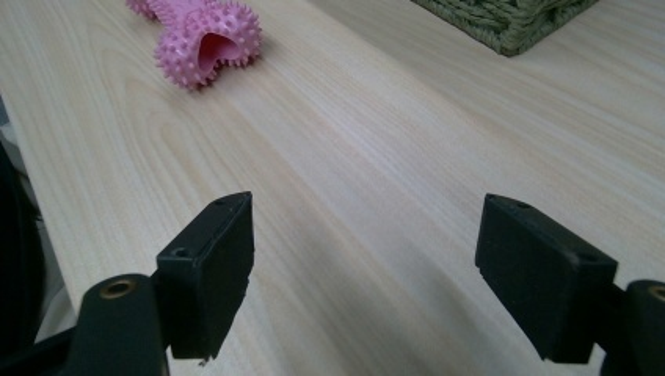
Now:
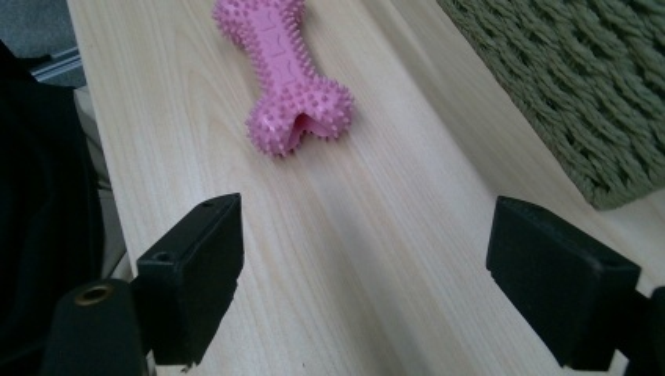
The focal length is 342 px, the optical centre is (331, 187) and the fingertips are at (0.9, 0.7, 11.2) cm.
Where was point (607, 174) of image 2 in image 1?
[502, 9]
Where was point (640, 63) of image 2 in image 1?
out of view
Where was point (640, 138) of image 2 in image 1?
out of view
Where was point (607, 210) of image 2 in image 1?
[518, 55]
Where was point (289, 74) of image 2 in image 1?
[190, 5]
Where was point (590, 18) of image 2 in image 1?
out of view
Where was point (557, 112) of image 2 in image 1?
out of view
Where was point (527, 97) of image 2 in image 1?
out of view
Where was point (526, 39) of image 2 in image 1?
out of view
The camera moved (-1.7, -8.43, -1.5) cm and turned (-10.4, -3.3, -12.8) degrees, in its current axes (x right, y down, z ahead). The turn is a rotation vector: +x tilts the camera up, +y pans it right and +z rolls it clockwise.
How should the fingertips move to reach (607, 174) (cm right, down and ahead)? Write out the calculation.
Match in image 1: (502, 9)
Lens distortion: small
Corrected for the turn = (502, 9) rotated by (10.4, 3.3, 12.8) degrees = (597, -33)
Disparity in y = -33 − 174 = -207 px
Pixels from centre = -33 − 187 = -220 px
Depth = (focal length × move down − pixels from centre × move ahead) ÷ disparity = (342 × (-8.43) − (-220) × (-1.5)) ÷ (-207) = (-2883.06 − 330) ÷ (-207) = -3213.06 ÷ (-207) = 15.5 cm
Right of the camera = (x − centre x) × depth ÷ focal length = (607 − 331) × 15.5 ÷ 342 = 12.5 cm
Down from the camera = (y − centre y) × depth ÷ focal length = (174 − 187) × 15.5 ÷ 342 = -0.6 cm
From the fingertips = (right, down, depth) − fingertips = (12.5, -0.6, 15.5) − (0.9, 0.7, 11.2) = (11.6, -1.3, 4.3) cm
Is that point where the fingertips would close? no
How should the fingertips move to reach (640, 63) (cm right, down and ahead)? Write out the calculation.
Match in image 1: out of view, so can't triangulate
Depth ≈ 12.6 cm
Right of the camera = (x − centre x) × depth ÷ focal length = (640 − 331) × 12.6 ÷ 342 = 11.4 cm
Down from the camera = (y − centre y) × depth ÷ focal length = (63 − 187) × 12.6 ÷ 342 = -4.6 cm
From the fingertips = (right, down, depth) − fingertips = (11.4, -4.6, 12.6) − (0.9, 0.7, 11.2) = (10.5, -5.3, 1.4) cm
Is that point where the fingertips would close? no
